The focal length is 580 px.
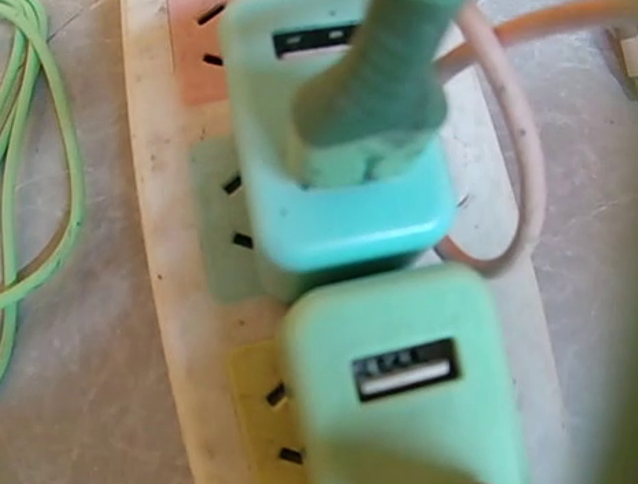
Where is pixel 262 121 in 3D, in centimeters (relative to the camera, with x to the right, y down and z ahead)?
(-0.7, -1.5, 7.0)

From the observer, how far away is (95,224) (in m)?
0.140

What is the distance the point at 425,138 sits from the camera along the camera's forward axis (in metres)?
0.063

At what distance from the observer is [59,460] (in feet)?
0.415

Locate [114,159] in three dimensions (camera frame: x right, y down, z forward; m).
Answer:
(-0.054, -0.023, 0.144)

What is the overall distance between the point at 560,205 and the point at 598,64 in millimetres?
56

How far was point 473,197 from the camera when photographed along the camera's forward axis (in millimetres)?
119

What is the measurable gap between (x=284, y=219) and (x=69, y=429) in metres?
0.098

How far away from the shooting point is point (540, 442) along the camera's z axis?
116 millimetres

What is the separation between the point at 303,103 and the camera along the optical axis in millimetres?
63

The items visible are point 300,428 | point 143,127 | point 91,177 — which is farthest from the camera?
point 91,177

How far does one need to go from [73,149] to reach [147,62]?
3.9cm

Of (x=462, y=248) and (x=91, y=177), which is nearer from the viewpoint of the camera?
(x=462, y=248)

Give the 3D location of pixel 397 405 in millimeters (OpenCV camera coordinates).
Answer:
(9, 18, 62)

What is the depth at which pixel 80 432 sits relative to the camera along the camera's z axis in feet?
0.422

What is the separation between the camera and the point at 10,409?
0.128m

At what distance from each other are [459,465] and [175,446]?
0.293 feet

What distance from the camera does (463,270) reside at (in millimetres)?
66

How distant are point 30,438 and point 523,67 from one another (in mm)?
173

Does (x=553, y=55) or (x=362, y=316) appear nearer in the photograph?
(x=362, y=316)

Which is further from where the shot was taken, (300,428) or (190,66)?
(190,66)

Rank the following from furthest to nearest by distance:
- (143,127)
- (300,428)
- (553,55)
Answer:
(553,55)
(143,127)
(300,428)

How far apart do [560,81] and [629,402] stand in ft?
0.322
